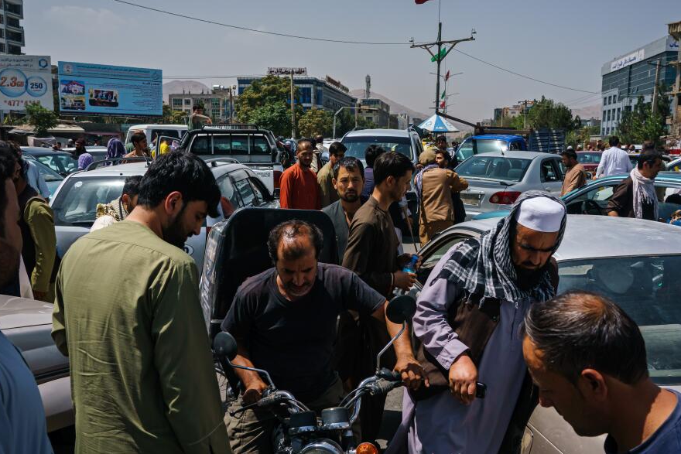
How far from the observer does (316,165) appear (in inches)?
587

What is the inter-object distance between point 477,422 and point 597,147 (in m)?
25.8

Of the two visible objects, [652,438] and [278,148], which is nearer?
[652,438]

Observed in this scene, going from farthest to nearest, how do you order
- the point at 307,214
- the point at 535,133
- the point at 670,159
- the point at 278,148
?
the point at 535,133 > the point at 670,159 > the point at 278,148 > the point at 307,214

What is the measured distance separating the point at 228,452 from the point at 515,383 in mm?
1184

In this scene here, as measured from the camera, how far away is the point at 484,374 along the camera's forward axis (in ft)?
8.00

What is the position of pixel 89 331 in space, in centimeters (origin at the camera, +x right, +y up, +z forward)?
(-83, -35, 201)

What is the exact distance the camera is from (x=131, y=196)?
2593mm

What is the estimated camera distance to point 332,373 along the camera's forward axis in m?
3.11

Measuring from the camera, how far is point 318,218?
13.0ft

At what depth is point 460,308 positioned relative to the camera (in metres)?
2.53

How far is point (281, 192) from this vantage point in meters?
7.33

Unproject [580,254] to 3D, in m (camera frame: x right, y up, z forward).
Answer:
(1.19, -0.14, 2.92)

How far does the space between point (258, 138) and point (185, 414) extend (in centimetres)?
1199

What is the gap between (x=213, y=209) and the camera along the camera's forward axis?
2.39 m

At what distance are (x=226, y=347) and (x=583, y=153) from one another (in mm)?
22965

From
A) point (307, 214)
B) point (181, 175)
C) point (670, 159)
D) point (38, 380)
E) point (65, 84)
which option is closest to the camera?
point (181, 175)

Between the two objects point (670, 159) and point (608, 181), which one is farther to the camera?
point (670, 159)

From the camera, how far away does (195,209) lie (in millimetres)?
2283

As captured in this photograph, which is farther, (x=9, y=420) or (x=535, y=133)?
(x=535, y=133)

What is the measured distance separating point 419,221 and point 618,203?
2368 mm

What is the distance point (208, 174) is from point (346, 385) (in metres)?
2.09

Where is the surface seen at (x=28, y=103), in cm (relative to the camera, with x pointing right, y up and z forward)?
(-2431, 965, 4779)
